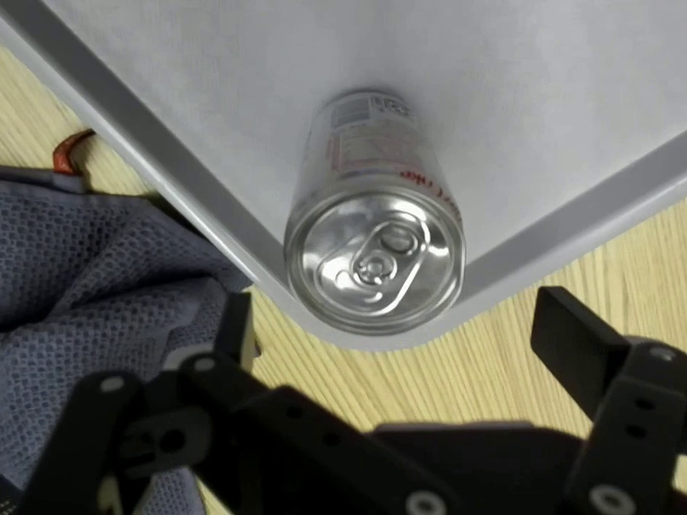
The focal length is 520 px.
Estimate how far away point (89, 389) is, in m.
0.104
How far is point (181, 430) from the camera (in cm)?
10.3
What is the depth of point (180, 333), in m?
0.303
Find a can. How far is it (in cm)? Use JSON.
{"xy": [374, 240], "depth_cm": 15.4}
